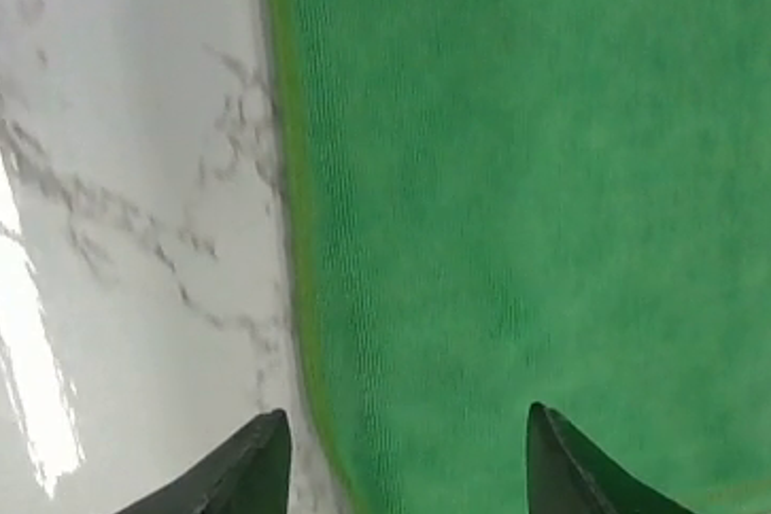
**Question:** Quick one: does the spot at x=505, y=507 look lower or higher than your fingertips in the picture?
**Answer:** lower

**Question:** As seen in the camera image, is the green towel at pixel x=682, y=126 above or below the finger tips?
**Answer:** above

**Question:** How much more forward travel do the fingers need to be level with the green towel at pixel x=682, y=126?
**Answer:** 133 millimeters

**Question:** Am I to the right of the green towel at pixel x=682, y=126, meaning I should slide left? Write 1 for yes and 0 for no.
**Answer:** 0

